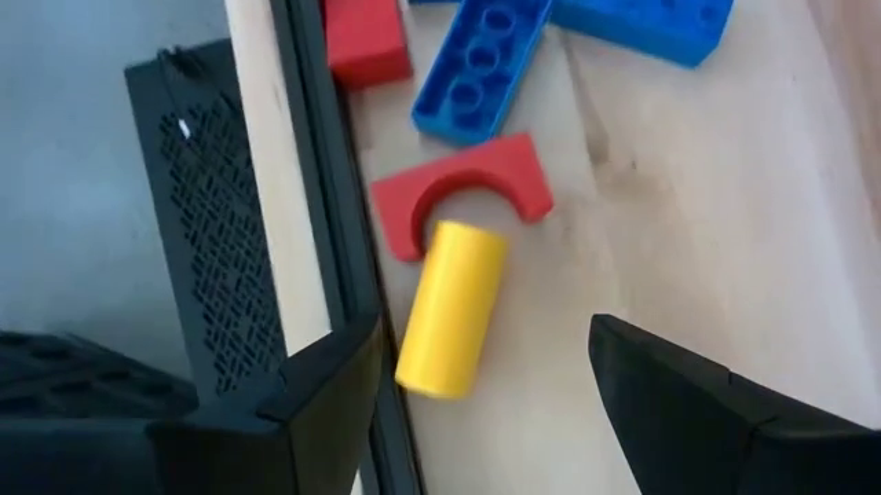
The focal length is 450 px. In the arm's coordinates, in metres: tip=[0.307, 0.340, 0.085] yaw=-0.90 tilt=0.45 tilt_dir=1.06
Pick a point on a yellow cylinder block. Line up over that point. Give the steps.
Yellow cylinder block: at (450, 308)
Spot straight below the gripper: (502, 309)
Gap right in the picture ≈ -0.017 m
Gap up in the picture ≈ 0.002 m
Picture right, in the arm's axes = (cos(yaw), sin(yaw)) = (cos(-0.90), sin(-0.90)) = (0.622, -0.783)
Picture up, in the arm's axes = (-sin(yaw), cos(yaw)) = (0.783, 0.622)
Move = gap right × picture right + gap up × picture up = -0.017 × (0.622, -0.783) + 0.002 × (0.783, 0.622) = (-0.009, 0.015) m
New position = tip + move = (0.307, 0.340) + (-0.009, 0.015) = (0.298, 0.355) m
Distance to move = √((-0.009)² + 0.015²) = 0.017 m
Lined up before moving (within 0.02 m)? 0.017 < 0.02, so yes
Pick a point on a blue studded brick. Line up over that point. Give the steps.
Blue studded brick: at (482, 69)
Spot straight below the gripper: (502, 309)
Gap right in the picture ≈ -0.005 m
Gap up in the picture ≈ 0.092 m
Picture right, in the arm's axes = (cos(yaw), sin(yaw)) = (cos(-0.90), sin(-0.90)) = (0.622, -0.783)
Picture up, in the arm's axes = (-sin(yaw), cos(yaw)) = (0.783, 0.622)
Move = gap right × picture right + gap up × picture up = -0.005 × (0.622, -0.783) + 0.092 × (0.783, 0.622) = (0.069, 0.061) m
New position = tip + move = (0.307, 0.340) + (0.069, 0.061) = (0.376, 0.401) m
Distance to move = √(0.069² + 0.061²) = 0.092 m
Lined up before moving (within 0.02 m)? 0.092 ≥ 0.02, so no
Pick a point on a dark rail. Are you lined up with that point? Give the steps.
Dark rail: at (331, 206)
Spot straight below the gripper: (502, 309)
Gap right in the picture ≈ -0.065 m
Gap up in the picture ≈ 0.041 m
Picture right, in the arm's axes = (cos(yaw), sin(yaw)) = (cos(-0.90), sin(-0.90)) = (0.622, -0.783)
Picture up, in the arm's axes = (-sin(yaw), cos(yaw)) = (0.783, 0.622)
Move = gap right × picture right + gap up × picture up = -0.065 × (0.622, -0.783) + 0.041 × (0.783, 0.622) = (-0.008, 0.076) m
New position = tip + move = (0.307, 0.340) + (-0.008, 0.076) = (0.299, 0.416) m
Distance to move = √((-0.008)² + 0.076²) = 0.076 m
Lined up (within 0.02 m)? 0.076 ≥ 0.02, so no
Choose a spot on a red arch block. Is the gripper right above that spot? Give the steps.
Red arch block: at (459, 182)
Spot straight below the gripper: (502, 309)
Gap right in the picture ≈ -0.014 m
Gap up in the picture ≈ 0.048 m
Picture right, in the arm's axes = (cos(yaw), sin(yaw)) = (cos(-0.90), sin(-0.90)) = (0.622, -0.783)
Picture up, in the arm's axes = (-sin(yaw), cos(yaw)) = (0.783, 0.622)
Move = gap right × picture right + gap up × picture up = -0.014 × (0.622, -0.783) + 0.048 × (0.783, 0.622) = (0.029, 0.041) m
New position = tip + move = (0.307, 0.340) + (0.029, 0.041) = (0.336, 0.381) m
Distance to move = √(0.029² + 0.041²) = 0.050 m
Lined up (within 0.02 m)? 0.050 ≥ 0.02, so no
